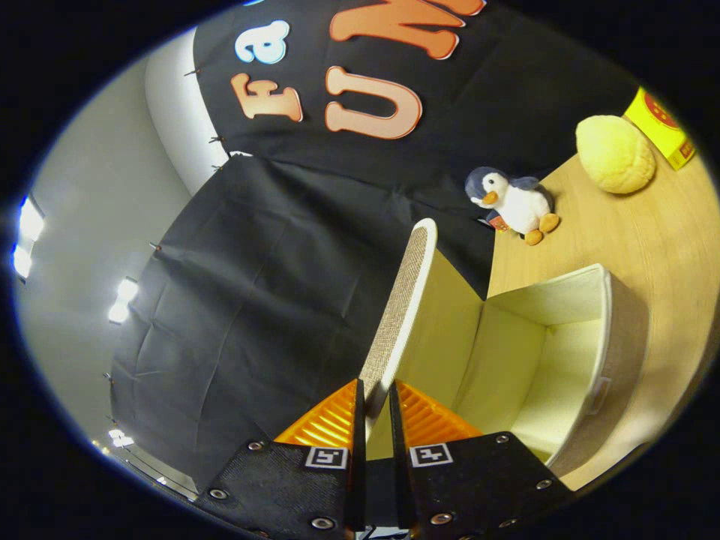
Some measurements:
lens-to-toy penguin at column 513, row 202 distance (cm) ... 43.4
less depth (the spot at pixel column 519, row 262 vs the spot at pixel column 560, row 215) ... spot at pixel column 560, row 215
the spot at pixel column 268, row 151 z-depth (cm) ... 108.3
